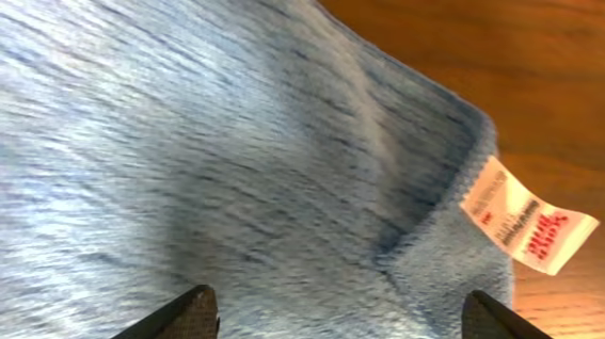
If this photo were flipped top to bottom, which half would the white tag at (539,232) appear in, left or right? Right.
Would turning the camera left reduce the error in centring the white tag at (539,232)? No.
